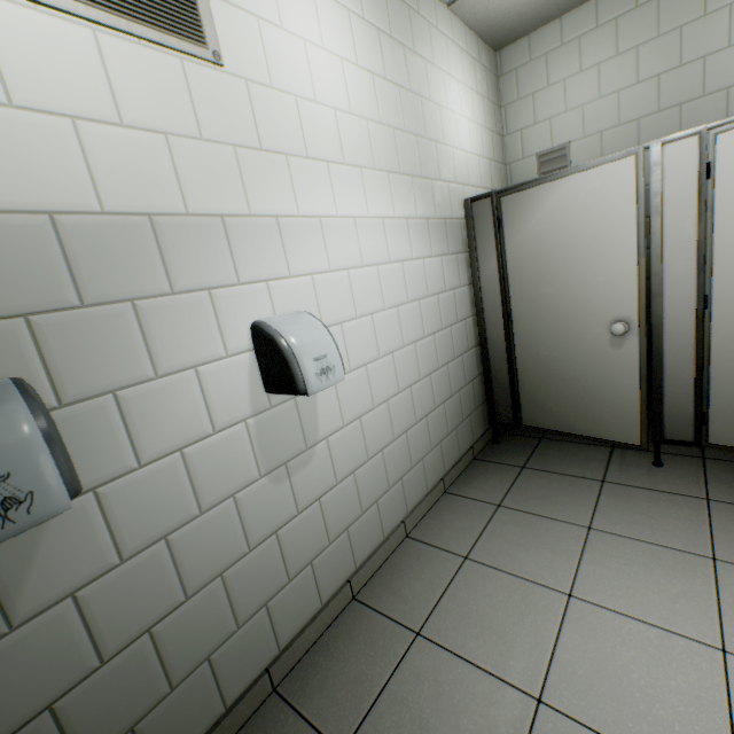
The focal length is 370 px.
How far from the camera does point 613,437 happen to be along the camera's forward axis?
2451mm

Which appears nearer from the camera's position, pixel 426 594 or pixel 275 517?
pixel 275 517

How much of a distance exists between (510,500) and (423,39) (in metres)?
3.04

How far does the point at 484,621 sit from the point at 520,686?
0.91ft

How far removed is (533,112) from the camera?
130 inches

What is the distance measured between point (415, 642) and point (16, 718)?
1.31m

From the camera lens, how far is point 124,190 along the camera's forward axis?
1100 millimetres

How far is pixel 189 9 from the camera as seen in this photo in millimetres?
1230

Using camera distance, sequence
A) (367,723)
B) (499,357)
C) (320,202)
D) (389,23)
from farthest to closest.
(499,357) → (389,23) → (320,202) → (367,723)

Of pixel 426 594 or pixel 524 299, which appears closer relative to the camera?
pixel 426 594

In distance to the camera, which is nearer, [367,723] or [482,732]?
[482,732]

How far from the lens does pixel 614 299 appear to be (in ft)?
7.29

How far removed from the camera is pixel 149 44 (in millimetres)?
1150

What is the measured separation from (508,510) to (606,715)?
1.10 metres

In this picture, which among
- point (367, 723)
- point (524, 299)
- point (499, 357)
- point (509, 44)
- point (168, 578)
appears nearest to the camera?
point (168, 578)

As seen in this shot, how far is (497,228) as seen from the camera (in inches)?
103

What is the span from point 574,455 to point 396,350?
5.47 feet

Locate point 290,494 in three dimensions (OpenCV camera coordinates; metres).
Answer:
(-0.33, 0.55, 1.58)

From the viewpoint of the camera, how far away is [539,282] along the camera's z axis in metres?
2.52

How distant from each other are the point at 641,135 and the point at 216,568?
13.3 ft

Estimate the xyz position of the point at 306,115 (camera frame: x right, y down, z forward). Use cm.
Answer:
(-27, -112, 164)

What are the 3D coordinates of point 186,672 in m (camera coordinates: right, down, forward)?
(-0.61, 1.04, 1.25)

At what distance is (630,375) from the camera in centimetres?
227
